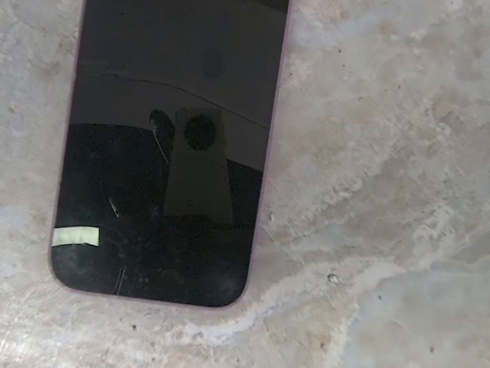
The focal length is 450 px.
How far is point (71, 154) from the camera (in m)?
0.16
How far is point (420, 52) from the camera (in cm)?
17.7
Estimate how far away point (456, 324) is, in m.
0.18
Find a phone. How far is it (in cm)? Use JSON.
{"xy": [179, 79], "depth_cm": 16.7}
